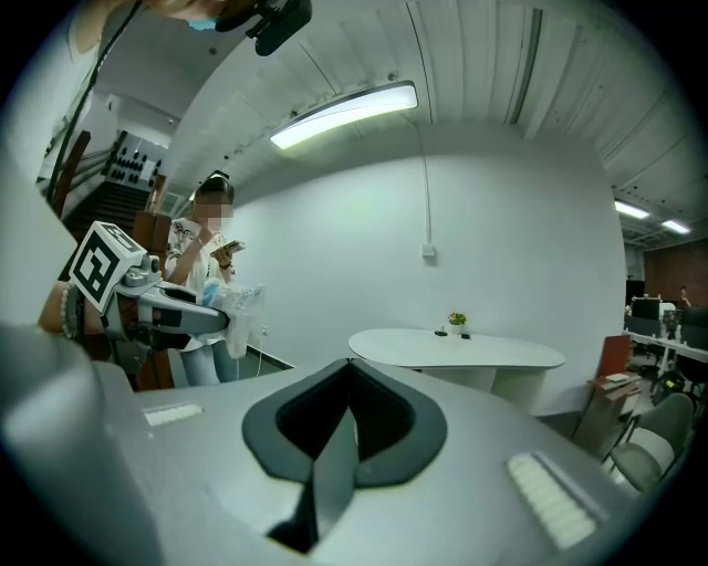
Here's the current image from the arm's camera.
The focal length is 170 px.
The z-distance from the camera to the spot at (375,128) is 4.1 feet.
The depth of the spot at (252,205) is 6.7 feet.
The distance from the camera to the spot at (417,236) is 3.8 feet.
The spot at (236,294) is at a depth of 0.6 feet.
